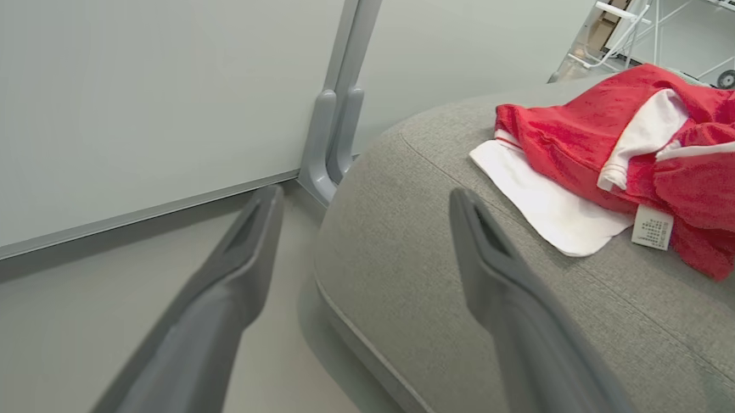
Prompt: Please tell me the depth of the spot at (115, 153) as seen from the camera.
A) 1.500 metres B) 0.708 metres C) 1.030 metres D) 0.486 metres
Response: D

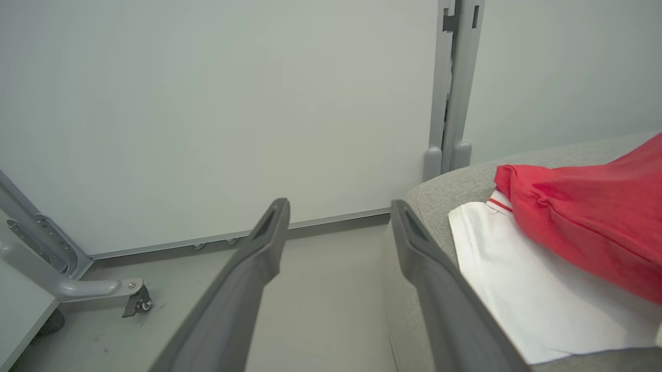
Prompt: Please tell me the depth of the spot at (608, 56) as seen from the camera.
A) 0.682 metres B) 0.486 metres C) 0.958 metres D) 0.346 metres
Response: B

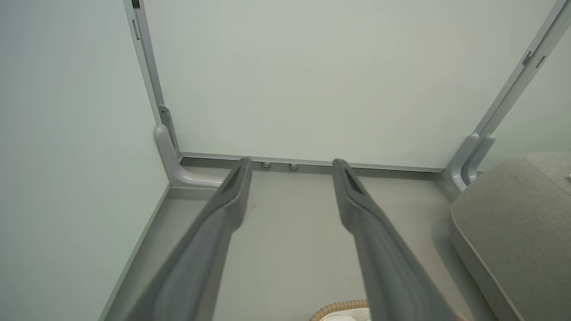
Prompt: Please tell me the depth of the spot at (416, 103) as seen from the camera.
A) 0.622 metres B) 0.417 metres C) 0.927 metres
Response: A

